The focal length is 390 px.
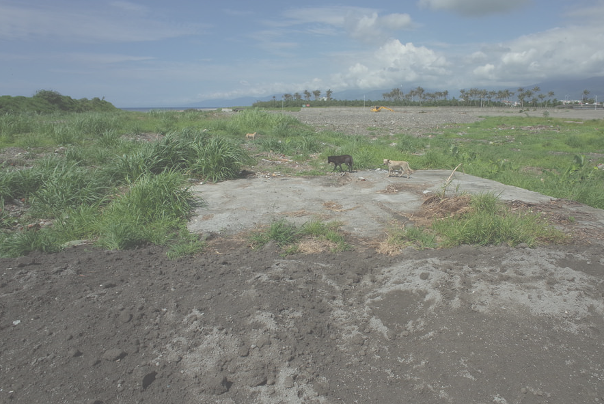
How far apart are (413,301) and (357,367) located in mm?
899

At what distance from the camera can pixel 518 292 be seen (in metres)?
3.23

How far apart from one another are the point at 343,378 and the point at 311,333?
47cm

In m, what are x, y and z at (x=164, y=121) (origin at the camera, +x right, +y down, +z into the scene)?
(-5.76, -3.37, 16.33)

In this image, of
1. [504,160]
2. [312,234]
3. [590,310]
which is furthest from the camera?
[504,160]

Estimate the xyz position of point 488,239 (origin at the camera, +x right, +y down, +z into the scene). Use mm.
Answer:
(2005, 405, 4203)

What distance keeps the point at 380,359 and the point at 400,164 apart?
5560mm

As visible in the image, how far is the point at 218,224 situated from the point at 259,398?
9.85 feet

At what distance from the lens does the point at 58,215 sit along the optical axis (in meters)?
5.36

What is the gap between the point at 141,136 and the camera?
39.8 ft

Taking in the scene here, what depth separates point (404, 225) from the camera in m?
5.08

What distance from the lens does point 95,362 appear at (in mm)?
2564

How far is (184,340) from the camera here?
112 inches

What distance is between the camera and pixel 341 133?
51.7 feet

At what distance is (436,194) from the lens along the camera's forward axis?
19.3ft

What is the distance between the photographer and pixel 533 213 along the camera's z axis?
505 centimetres

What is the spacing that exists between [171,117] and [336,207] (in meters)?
13.9

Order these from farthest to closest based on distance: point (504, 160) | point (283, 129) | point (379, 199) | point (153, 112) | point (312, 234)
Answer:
1. point (153, 112)
2. point (283, 129)
3. point (504, 160)
4. point (379, 199)
5. point (312, 234)

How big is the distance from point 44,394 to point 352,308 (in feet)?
7.17

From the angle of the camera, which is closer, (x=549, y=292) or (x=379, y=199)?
(x=549, y=292)

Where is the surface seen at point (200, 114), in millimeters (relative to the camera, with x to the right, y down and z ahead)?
(-5370, -4628, 20656)

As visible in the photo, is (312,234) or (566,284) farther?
(312,234)

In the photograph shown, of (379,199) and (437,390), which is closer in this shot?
(437,390)
